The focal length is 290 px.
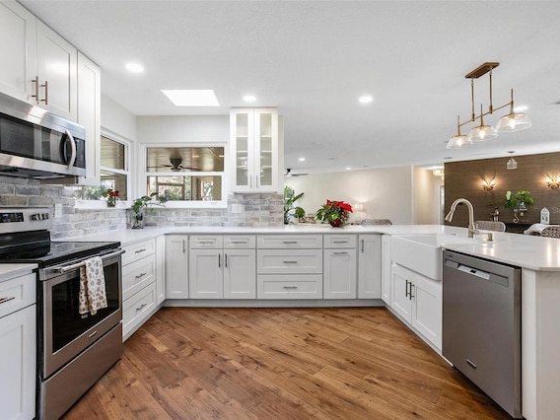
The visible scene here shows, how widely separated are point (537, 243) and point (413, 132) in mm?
2918

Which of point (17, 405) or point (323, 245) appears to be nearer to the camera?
point (17, 405)

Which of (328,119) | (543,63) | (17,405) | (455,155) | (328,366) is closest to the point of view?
(17,405)

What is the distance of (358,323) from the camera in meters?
2.82

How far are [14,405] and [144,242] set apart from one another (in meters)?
1.52

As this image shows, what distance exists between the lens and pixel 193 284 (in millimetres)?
3146

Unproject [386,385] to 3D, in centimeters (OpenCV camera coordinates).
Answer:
(69, 114, 187)

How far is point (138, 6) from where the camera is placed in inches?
66.8

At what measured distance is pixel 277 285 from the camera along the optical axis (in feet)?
10.4

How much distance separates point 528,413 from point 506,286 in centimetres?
62

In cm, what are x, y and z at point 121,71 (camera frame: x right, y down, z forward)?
(-140, -122, 248)

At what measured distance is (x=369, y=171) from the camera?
33.5 ft

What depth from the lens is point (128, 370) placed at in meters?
1.99

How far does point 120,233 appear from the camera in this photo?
2.94m

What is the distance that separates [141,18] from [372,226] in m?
3.34

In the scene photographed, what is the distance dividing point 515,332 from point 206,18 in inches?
99.2

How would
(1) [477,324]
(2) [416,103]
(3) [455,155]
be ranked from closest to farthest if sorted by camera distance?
(1) [477,324], (2) [416,103], (3) [455,155]

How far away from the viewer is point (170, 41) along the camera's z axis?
6.73 ft

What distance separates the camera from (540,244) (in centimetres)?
224

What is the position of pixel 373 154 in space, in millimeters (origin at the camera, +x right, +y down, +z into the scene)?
(2213, -1330, 6875)

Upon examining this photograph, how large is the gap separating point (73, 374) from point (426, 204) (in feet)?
34.6

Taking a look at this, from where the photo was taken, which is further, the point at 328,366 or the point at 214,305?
the point at 214,305

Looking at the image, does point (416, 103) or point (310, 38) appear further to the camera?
point (416, 103)
